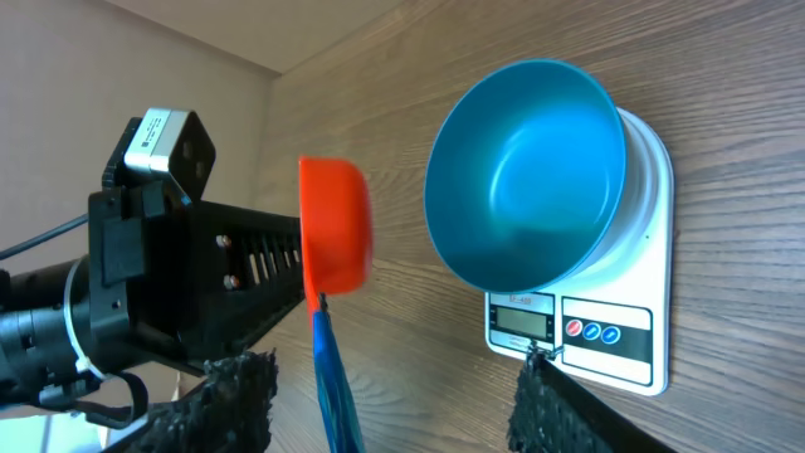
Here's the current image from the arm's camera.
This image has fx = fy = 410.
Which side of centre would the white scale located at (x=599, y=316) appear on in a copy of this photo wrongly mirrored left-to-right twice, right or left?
right

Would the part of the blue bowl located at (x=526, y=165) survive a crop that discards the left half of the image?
yes

